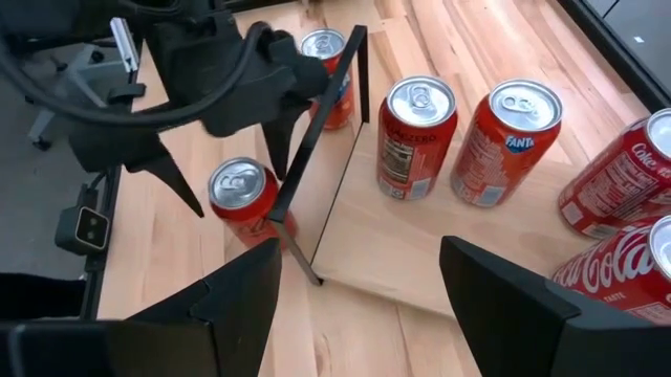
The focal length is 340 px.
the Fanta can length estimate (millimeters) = 131
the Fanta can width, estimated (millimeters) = 65
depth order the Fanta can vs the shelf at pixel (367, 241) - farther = shelf
